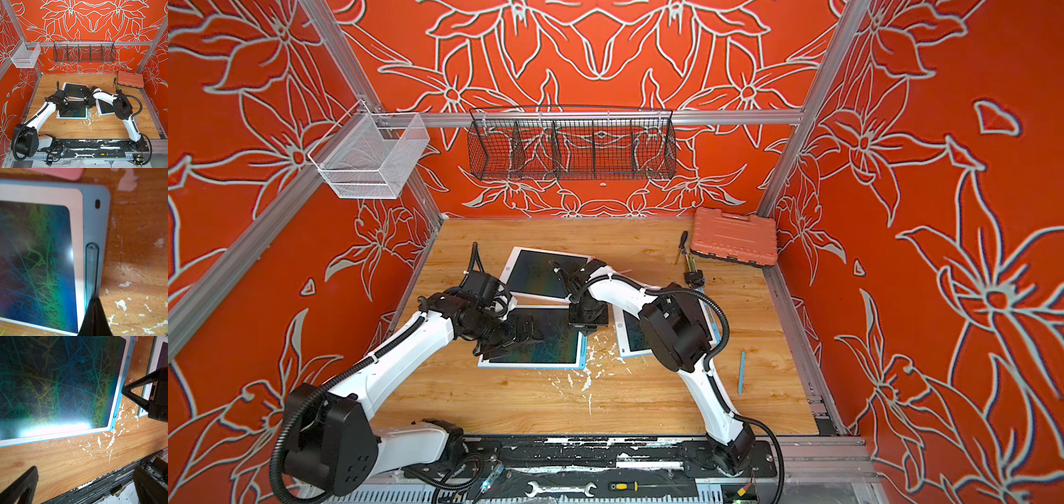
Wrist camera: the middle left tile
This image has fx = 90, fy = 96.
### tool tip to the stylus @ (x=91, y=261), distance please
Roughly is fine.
5 centimetres

